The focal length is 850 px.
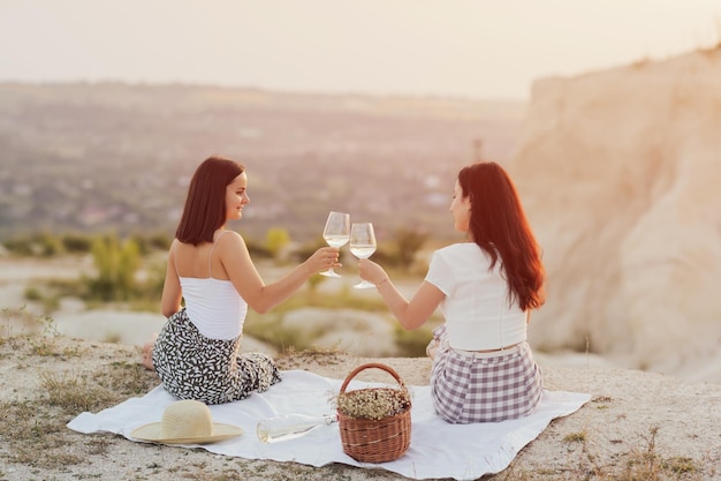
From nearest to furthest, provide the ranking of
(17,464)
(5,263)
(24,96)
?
1. (17,464)
2. (5,263)
3. (24,96)

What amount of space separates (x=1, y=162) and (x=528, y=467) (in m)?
37.1

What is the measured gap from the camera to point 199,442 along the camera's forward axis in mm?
4434

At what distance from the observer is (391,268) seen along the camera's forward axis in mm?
25016

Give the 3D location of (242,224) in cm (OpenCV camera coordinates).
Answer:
(-481, -66, 3466)

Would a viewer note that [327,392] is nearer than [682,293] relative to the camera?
Yes

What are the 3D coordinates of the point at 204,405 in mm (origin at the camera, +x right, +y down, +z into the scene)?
(-825, 870, 4492)

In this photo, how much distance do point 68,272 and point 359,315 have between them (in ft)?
35.8

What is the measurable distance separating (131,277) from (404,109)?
3007cm

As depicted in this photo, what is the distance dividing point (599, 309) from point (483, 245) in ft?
27.1

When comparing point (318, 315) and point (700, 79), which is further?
point (318, 315)

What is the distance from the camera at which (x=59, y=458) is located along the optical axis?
4270 millimetres

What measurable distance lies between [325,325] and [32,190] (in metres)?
24.7

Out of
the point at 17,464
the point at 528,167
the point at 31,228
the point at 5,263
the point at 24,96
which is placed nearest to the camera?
the point at 17,464

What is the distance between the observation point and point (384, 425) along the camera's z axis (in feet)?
13.0

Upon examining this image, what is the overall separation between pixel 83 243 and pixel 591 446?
81.0 feet

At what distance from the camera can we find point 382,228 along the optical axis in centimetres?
3350

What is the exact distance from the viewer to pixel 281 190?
124ft

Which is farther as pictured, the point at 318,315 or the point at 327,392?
the point at 318,315

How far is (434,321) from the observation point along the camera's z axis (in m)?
21.8

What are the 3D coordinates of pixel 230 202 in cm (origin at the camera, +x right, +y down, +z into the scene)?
(-71, -21, 468)

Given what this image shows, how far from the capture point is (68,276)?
22703 mm

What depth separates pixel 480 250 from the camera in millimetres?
4184
